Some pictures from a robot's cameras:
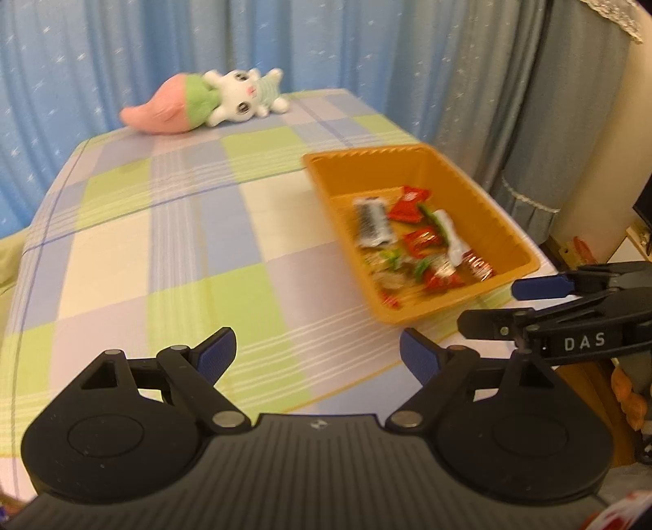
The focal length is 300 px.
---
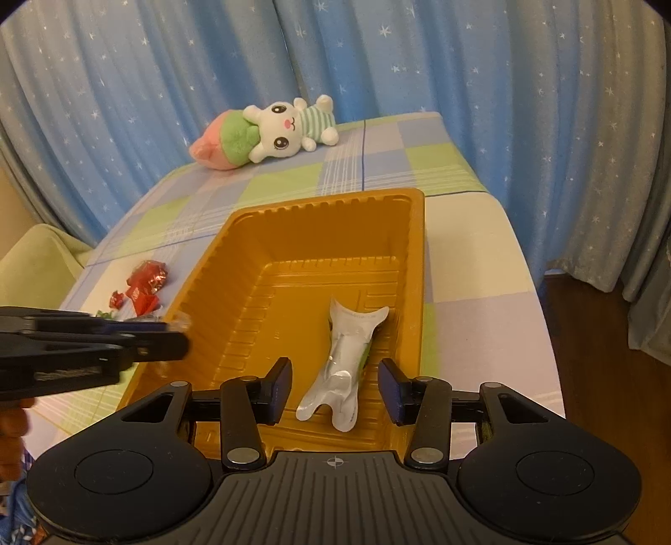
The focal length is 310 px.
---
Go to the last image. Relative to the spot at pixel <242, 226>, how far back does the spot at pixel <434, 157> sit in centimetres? 11.2
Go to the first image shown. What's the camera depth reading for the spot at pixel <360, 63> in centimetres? 87.6
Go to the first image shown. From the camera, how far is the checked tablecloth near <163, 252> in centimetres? 36.3
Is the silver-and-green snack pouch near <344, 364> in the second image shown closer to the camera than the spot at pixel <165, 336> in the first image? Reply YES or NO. YES
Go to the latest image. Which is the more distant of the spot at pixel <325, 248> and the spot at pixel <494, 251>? spot at pixel <325, 248>
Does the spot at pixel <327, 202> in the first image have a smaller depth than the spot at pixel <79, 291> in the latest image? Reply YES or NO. YES
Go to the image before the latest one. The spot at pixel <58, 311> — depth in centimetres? 28.8
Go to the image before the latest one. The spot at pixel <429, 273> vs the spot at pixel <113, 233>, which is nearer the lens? spot at pixel <429, 273>
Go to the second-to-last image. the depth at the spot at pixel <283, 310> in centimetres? 31.5
